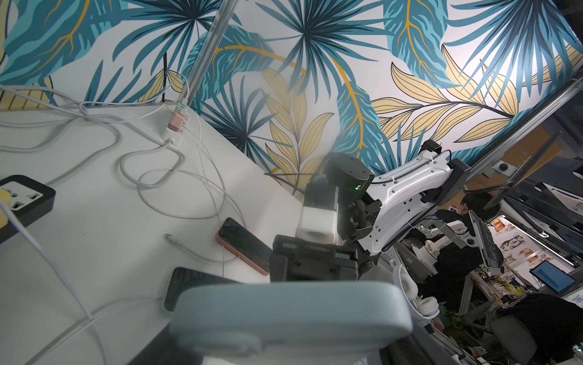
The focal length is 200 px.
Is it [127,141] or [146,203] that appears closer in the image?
[146,203]

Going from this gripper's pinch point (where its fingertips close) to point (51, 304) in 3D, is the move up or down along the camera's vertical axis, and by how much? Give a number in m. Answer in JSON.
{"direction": "down", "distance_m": 0.081}

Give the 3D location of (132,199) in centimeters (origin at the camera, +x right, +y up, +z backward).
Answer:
(-30.0, -3.3, -38.4)

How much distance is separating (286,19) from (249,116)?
0.34m

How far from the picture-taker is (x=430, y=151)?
43.1 centimetres

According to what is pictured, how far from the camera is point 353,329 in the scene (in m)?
0.06

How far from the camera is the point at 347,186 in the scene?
0.874 feet

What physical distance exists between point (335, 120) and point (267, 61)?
324 millimetres

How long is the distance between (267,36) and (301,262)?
29.55 inches

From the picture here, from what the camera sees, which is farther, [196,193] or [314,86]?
[314,86]

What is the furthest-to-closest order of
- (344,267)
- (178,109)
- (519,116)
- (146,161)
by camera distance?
(519,116), (178,109), (146,161), (344,267)

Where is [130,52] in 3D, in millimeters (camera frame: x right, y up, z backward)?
(-405, 303, -511)

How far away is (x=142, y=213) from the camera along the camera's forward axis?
1.241 ft

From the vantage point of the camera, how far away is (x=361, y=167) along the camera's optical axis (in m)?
0.30

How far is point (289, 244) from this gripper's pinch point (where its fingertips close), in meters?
0.15

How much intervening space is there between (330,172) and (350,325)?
22.7 centimetres

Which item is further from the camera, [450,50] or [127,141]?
[450,50]

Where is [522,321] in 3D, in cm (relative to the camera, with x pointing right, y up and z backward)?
(204.3, -115.5, -179.3)

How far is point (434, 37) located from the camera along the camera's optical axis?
64.8cm

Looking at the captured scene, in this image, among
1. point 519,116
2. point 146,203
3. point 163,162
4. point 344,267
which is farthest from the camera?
point 519,116

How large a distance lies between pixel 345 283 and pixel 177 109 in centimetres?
64.2

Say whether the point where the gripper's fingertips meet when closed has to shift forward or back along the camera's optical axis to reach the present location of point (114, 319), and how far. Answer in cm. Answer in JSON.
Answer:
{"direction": "forward", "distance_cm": 16.2}

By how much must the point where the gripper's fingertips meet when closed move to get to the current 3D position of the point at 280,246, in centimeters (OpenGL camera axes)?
(-1.3, -2.1, -14.6)

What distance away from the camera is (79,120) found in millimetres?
426

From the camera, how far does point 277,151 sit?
86.1 centimetres

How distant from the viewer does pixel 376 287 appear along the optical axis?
0.06 m

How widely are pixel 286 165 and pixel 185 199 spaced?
0.48 meters
